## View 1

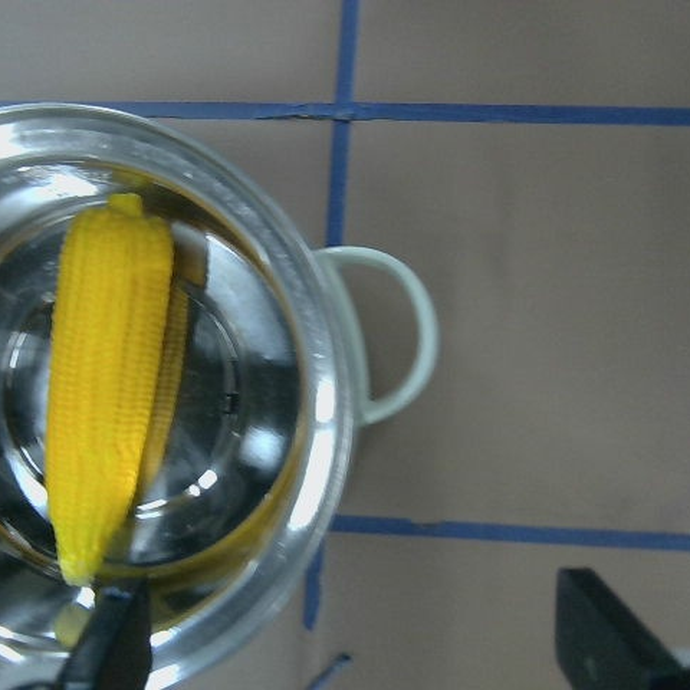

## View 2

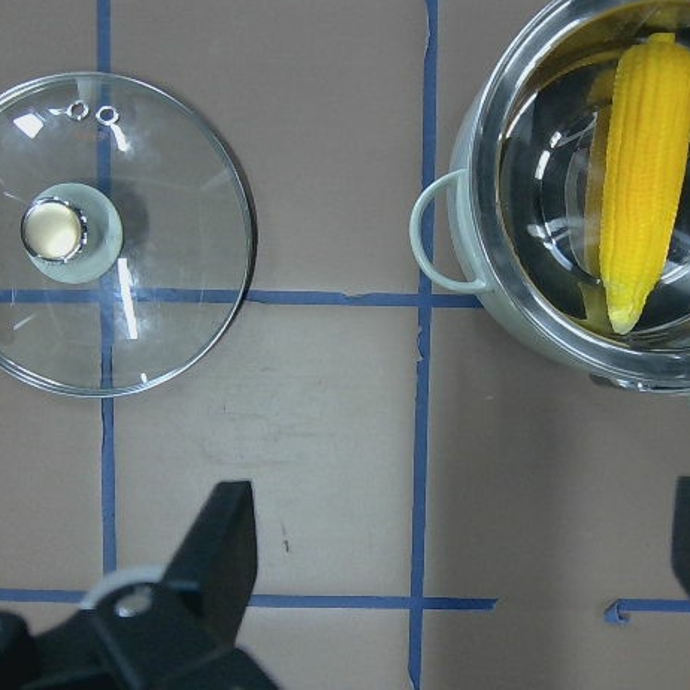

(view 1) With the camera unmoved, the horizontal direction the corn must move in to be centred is right.
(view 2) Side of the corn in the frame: right.
